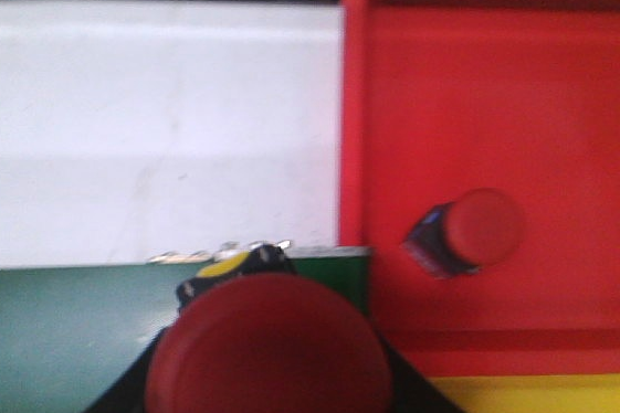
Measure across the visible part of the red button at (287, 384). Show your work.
Physical span: about 3.7 cm
Edges: (147, 384), (390, 384)
Apparent span = 390 - 147 = 243 px
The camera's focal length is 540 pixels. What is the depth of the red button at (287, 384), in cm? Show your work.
Distance = focal length * physical span / apparent span = 540 * 3.7 / 243 = 8.2 cm
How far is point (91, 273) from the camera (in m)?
0.264
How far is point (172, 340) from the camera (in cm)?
8.2
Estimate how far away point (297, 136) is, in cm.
35.3
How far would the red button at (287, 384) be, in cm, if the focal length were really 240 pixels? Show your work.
Distance = focal length * physical span / apparent span = 240 * 3.7 / 243 = 3.7 cm
